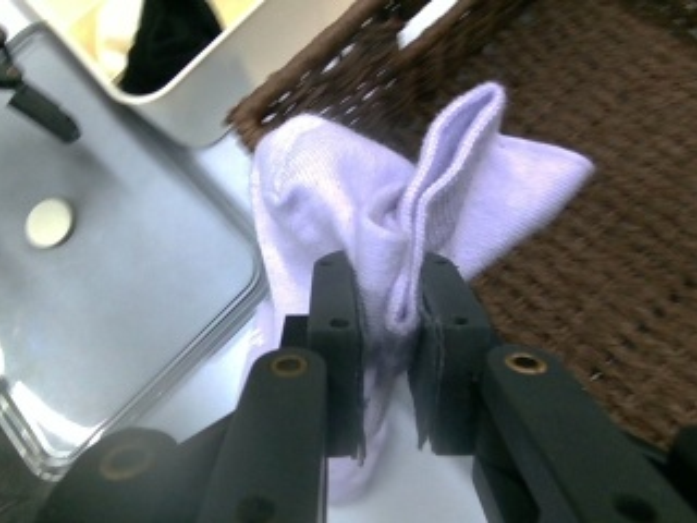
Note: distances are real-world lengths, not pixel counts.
How far from the spot at pixel <140, 417> is the spot at pixel <624, 380>? No need to be exact.
28 cm
Looking at this photo, what's the depth of the spot at pixel <49, 68>? No need to be exact.
36 cm
is the spot at pixel <306, 29> further away than 20 cm from cam
(yes/no)
yes
depth from camera for the spot at pixel <558, 44>
No need to be exact.
30 cm
If you measured from the camera, would the spot at pixel <29, 262> or the spot at pixel <624, 380> be closer?
the spot at pixel <624, 380>
What distance is the spot at pixel <140, 417> from the camera at? No need to be exact.
29 cm
What depth does the camera see the spot at pixel <42, 332> at? No need to be exact.
31 cm
